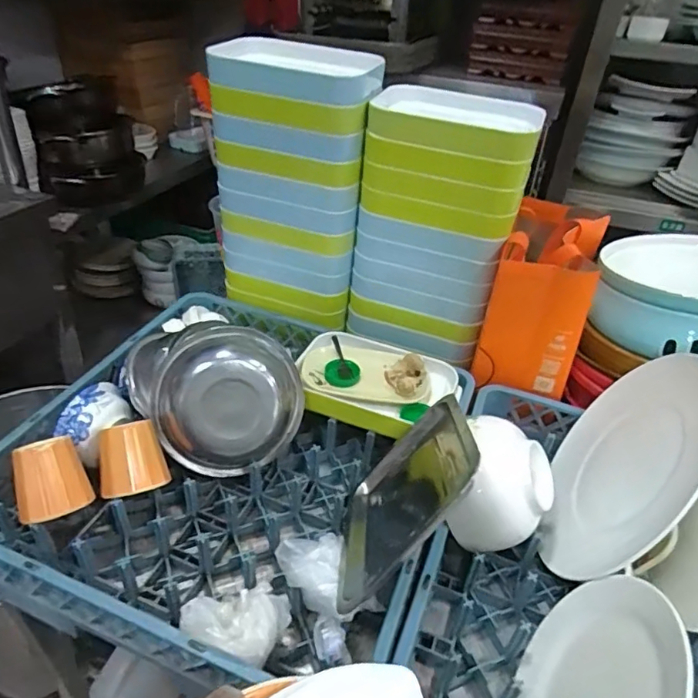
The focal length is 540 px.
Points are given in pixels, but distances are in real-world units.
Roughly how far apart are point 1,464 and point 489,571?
0.585 m

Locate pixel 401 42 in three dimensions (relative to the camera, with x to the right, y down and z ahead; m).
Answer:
(0.130, -0.767, 1.351)

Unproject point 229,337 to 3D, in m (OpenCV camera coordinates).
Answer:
(-0.149, -0.015, 0.673)

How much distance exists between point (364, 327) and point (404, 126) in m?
0.326

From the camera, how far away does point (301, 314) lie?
89.9 centimetres

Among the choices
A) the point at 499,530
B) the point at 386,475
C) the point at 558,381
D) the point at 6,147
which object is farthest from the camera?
the point at 6,147

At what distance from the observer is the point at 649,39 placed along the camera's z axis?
53.04 inches

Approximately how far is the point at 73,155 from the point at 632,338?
145.9cm

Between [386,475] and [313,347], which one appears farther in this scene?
[313,347]

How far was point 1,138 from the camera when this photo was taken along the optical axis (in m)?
1.293

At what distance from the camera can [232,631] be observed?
477 mm

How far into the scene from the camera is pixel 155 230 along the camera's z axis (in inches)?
88.66

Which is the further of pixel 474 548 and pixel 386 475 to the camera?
pixel 386 475

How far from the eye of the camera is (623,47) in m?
1.354

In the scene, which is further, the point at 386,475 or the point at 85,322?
the point at 85,322

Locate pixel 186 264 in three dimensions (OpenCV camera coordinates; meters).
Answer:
(-0.597, -0.309, 1.976)

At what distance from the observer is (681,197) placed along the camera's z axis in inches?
57.87

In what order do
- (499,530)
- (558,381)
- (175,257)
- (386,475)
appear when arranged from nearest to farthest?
(499,530), (386,475), (558,381), (175,257)

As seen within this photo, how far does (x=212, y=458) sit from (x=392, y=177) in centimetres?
43.3

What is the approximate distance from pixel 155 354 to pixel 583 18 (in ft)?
4.251

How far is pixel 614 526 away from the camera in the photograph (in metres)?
0.546

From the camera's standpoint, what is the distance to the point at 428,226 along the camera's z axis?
2.471 ft

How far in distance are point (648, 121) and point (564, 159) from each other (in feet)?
0.848
